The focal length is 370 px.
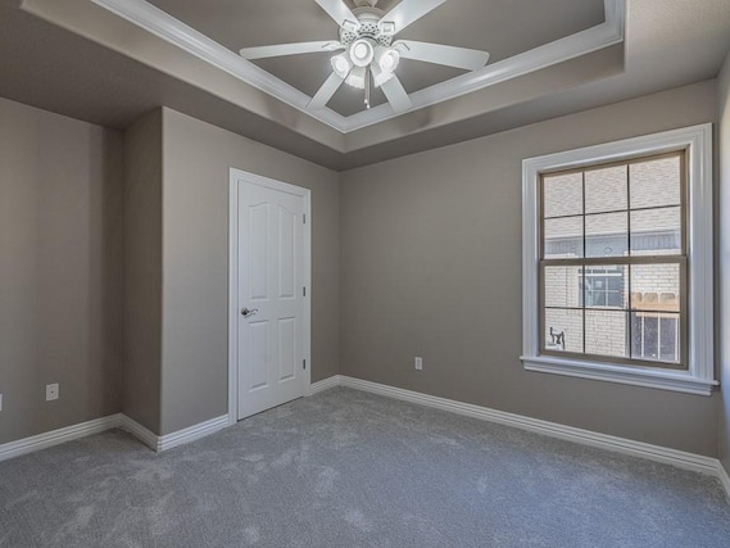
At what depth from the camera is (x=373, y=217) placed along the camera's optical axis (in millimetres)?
3886

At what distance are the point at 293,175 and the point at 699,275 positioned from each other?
10.5ft

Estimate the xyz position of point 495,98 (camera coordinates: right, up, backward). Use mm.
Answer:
(943, 1270, -2706)

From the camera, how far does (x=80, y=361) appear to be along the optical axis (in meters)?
2.76

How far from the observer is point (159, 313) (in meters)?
2.61

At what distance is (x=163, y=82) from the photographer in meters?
2.30

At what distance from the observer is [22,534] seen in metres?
1.71

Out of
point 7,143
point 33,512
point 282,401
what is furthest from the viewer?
point 282,401

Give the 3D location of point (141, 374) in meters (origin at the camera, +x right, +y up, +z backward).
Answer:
(-1.69, -0.75, -2.76)

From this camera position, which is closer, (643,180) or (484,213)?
(643,180)

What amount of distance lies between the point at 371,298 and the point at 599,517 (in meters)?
2.49

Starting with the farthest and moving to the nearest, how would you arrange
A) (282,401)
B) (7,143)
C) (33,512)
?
(282,401) → (7,143) → (33,512)

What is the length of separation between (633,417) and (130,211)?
13.0 ft

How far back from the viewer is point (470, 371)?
10.7 feet

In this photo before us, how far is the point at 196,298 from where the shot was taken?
281 centimetres

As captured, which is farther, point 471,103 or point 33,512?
point 471,103

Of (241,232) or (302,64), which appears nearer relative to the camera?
(302,64)

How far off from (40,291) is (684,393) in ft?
14.3

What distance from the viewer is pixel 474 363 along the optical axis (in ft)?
10.6

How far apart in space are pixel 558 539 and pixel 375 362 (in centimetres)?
227

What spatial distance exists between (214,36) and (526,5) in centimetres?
185

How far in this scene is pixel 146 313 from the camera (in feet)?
8.96

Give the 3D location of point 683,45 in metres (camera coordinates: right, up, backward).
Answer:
(1.67, 1.20, -1.99)
